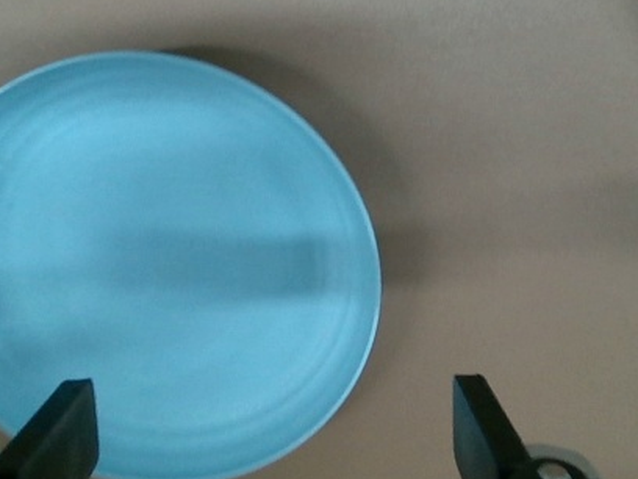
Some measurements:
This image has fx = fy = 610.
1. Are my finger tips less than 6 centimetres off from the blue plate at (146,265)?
No.
